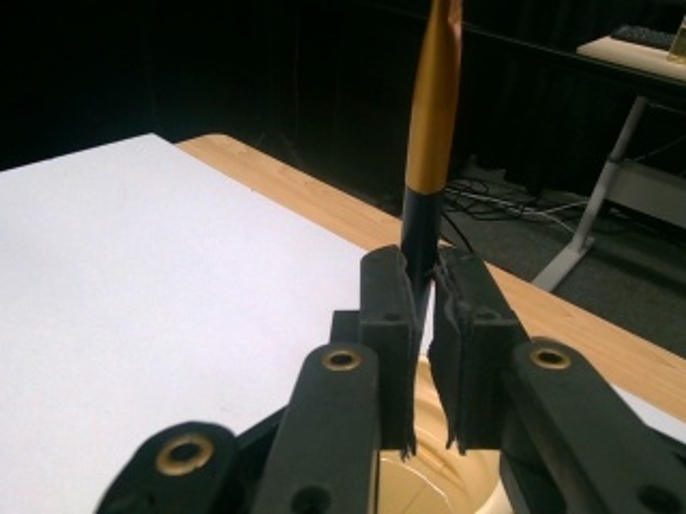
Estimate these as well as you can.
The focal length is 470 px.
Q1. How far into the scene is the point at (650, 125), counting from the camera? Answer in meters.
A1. Estimated at 1.43 m.

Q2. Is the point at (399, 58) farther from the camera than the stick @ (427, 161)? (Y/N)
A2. Y.

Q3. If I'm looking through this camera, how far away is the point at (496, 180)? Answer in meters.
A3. It's roughly 2.13 m from the lens.

